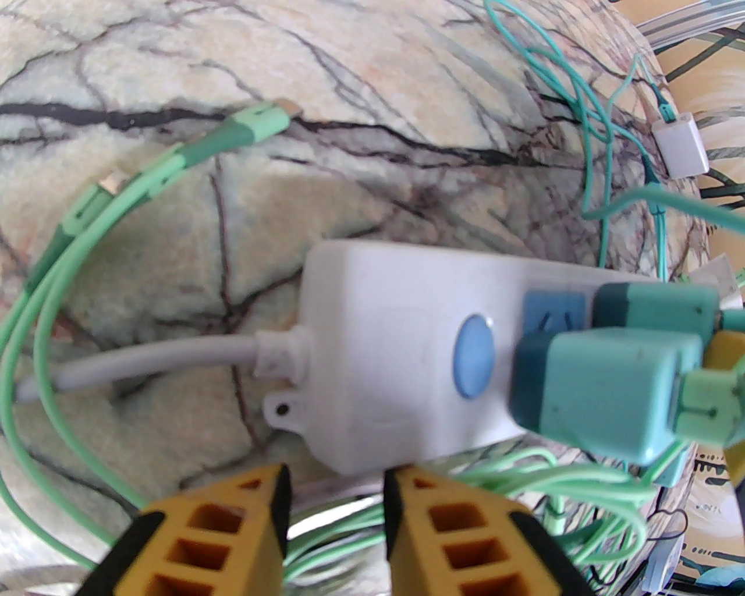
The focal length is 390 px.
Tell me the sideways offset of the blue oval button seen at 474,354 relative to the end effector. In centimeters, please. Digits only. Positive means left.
-3.7
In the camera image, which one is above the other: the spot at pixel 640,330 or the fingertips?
the spot at pixel 640,330
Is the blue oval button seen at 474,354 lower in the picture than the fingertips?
no
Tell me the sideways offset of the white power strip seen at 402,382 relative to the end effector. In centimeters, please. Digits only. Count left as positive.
-1.8
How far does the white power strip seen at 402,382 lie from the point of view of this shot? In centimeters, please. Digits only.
7.8
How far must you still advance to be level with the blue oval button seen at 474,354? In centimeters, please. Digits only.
0.7
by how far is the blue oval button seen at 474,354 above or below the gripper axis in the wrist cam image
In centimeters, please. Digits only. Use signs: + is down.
-3.0
